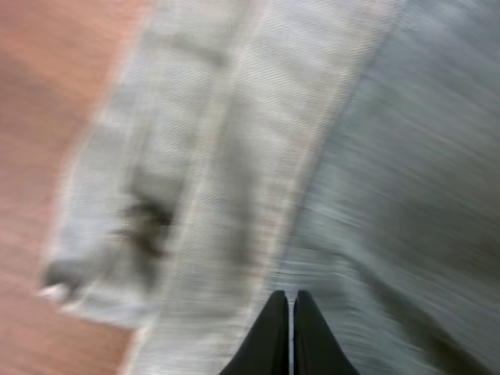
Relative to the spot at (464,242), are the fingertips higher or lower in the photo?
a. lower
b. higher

a. lower

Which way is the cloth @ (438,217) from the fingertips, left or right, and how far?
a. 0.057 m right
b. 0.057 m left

a. 0.057 m right

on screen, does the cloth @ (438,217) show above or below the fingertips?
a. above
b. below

a. above

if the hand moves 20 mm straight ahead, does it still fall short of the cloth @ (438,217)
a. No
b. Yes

b. Yes

